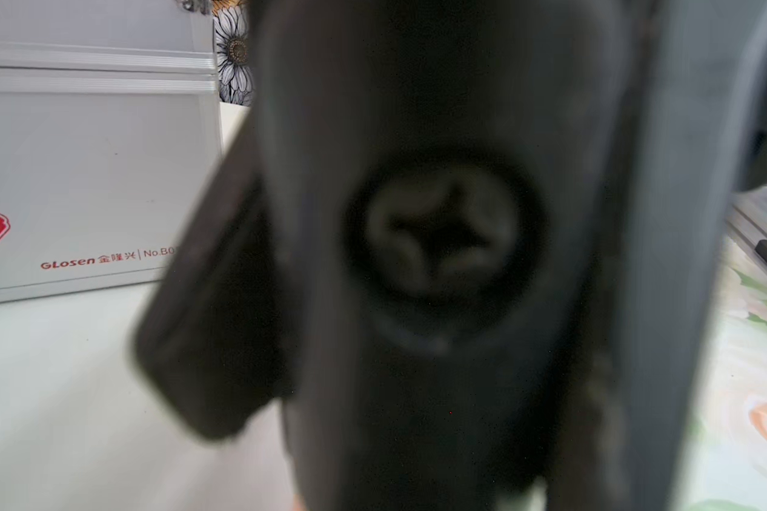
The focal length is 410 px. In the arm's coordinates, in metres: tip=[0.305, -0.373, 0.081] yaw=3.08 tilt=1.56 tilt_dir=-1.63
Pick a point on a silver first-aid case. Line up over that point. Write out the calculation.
Silver first-aid case: pixel (28, 119)
Where the gripper would land: below the image
Offset right in the image ≈ -0.185 m
Offset up in the image ≈ 0.133 m
Image right, in the arm's axes = (cos(yaw), sin(yaw)) = (cos(3.08), sin(3.08)) = (-0.998, 0.062)
Image up, in the arm's axes = (-sin(yaw), cos(yaw)) = (-0.062, -0.998)
Move = offset right · image right + offset up · image up = -0.185 · (-0.998, 0.062) + 0.133 · (-0.062, -0.998) = (0.176, -0.144) m
Target = tip + move = (0.305, -0.373) + (0.176, -0.144) = (0.481, -0.517) m
Distance to move = √(0.176² + (-0.144)²) = 0.227 m
Lined up already (within 0.02 m)? 0.227 ≥ 0.02, so no
